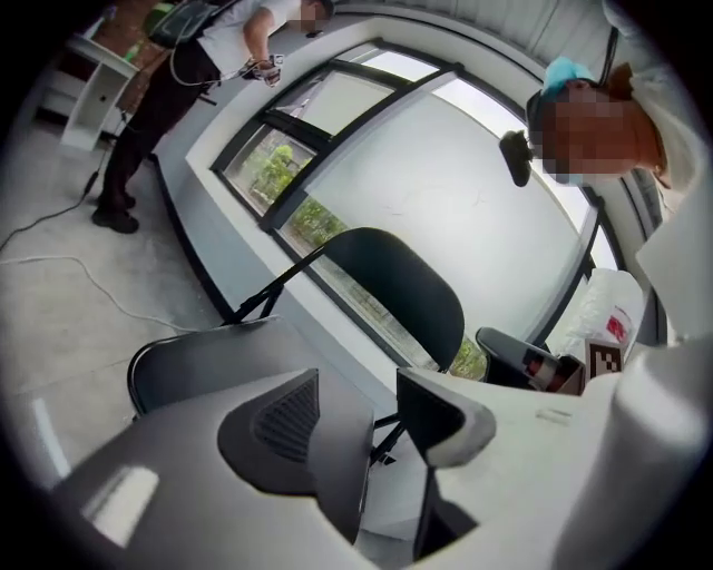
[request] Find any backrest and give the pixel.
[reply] [396, 283]
